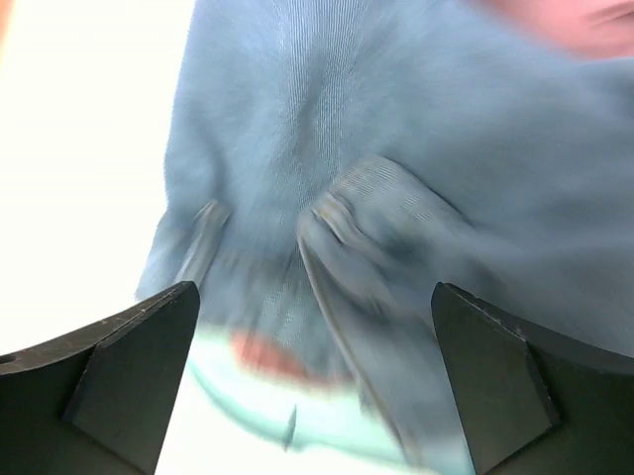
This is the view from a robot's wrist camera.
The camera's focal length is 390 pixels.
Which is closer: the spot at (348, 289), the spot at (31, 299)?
spot at (348, 289)
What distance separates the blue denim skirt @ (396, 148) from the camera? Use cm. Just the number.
17.9
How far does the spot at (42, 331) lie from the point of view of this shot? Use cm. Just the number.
31.5
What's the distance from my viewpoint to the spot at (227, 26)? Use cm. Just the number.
16.7
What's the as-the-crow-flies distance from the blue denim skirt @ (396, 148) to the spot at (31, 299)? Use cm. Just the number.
31.3
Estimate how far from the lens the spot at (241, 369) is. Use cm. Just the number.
21.8
